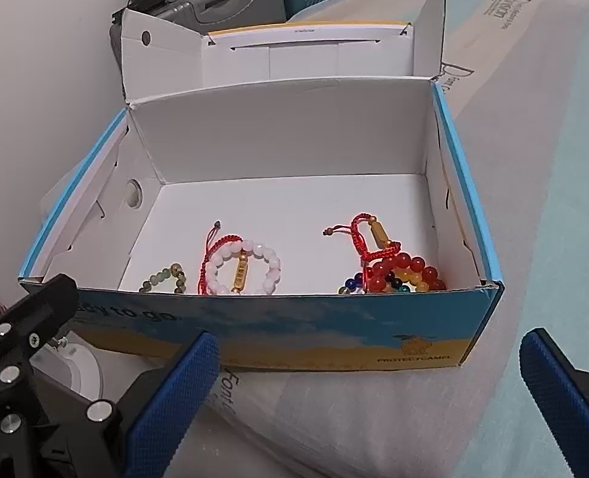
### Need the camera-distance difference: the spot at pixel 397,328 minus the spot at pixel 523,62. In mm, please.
-364 mm

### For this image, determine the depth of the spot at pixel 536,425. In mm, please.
208 mm

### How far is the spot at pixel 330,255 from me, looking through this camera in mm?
342 mm

